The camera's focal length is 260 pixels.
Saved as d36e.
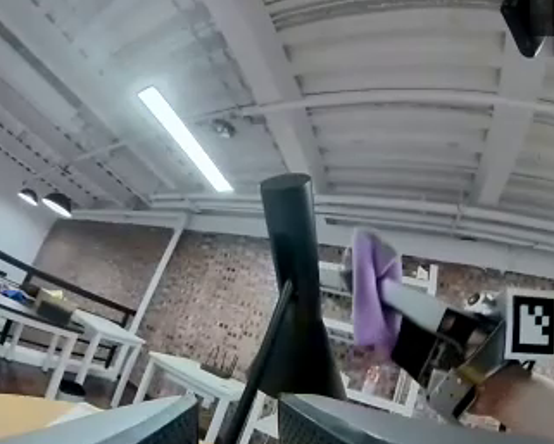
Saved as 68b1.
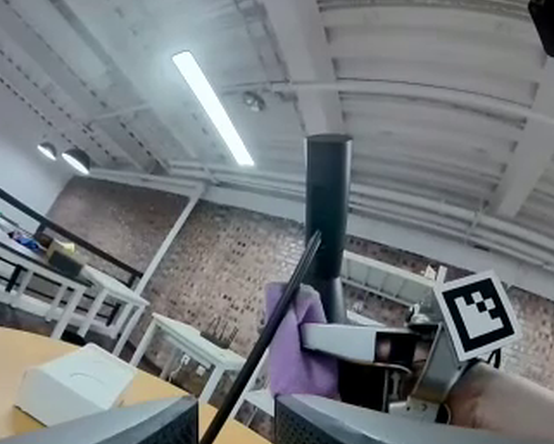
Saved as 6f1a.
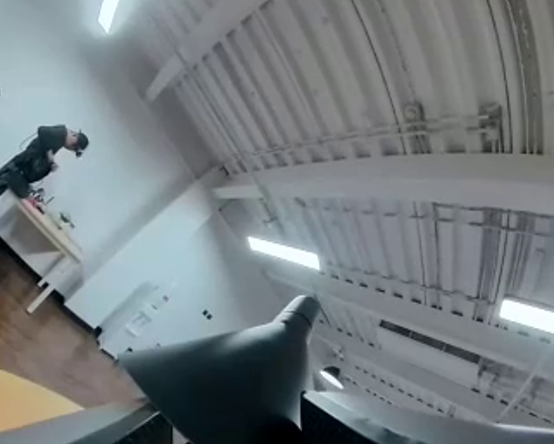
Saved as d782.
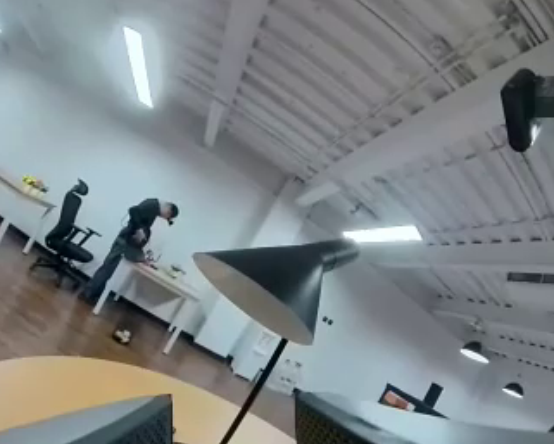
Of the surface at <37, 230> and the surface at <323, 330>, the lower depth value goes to the surface at <37, 230>.
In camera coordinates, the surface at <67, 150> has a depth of 9.9 feet.
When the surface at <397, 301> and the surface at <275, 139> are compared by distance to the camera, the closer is the surface at <275, 139>.
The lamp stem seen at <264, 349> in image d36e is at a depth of 0.7 feet.
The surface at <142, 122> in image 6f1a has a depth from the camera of 10.0 feet.
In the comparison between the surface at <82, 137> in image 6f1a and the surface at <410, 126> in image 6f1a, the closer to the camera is the surface at <410, 126> in image 6f1a.
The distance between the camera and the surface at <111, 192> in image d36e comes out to 12.9 feet.
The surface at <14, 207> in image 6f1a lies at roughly 7.0 feet from the camera.
